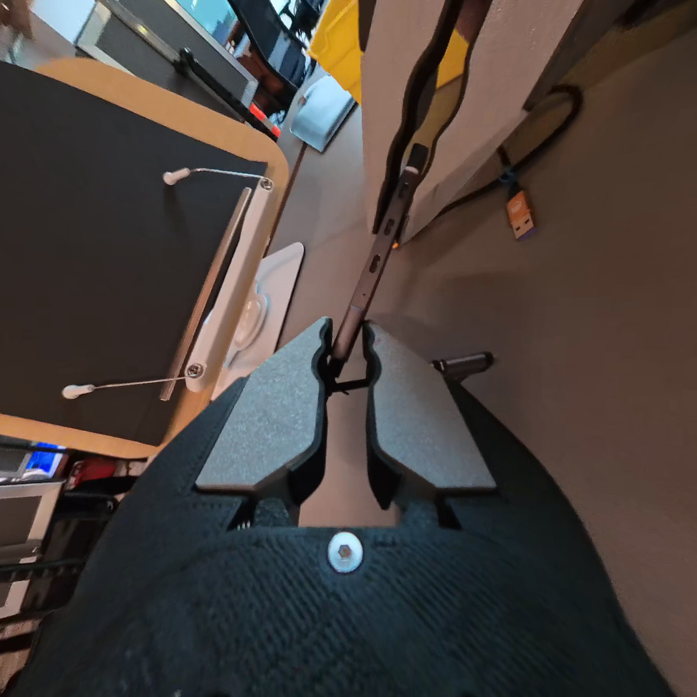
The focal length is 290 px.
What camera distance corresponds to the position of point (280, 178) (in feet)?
1.03

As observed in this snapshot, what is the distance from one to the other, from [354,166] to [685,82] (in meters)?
0.29

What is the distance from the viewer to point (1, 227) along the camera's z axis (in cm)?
23.6

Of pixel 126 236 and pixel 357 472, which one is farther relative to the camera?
pixel 126 236

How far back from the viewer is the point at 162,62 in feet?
2.12

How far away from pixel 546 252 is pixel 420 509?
0.17m

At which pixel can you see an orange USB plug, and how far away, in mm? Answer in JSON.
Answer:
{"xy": [520, 215], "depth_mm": 182}

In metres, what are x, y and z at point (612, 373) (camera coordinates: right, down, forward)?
(0.120, 0.011, 0.132)

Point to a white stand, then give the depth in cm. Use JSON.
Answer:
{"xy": [279, 286], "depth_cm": 38.9}

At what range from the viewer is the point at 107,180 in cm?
26.3

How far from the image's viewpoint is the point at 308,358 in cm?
10.3

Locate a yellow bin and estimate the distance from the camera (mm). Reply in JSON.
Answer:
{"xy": [339, 41], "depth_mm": 279}

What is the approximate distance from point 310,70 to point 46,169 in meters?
2.98

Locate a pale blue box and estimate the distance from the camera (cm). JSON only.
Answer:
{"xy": [324, 113], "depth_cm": 48.0}

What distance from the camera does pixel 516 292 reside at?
175mm

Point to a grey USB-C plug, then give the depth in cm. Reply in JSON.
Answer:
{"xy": [464, 364], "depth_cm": 13.9}

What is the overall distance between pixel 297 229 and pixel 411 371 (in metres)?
0.39

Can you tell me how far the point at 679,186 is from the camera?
13.9 centimetres

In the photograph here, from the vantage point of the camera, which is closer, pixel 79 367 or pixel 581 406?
pixel 581 406

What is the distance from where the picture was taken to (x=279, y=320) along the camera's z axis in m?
0.36

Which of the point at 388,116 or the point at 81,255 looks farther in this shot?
the point at 81,255

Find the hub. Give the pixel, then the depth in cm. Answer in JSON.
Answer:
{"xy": [371, 264], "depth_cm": 12.9}

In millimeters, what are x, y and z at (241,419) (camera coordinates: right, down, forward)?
(-29, 19, 80)
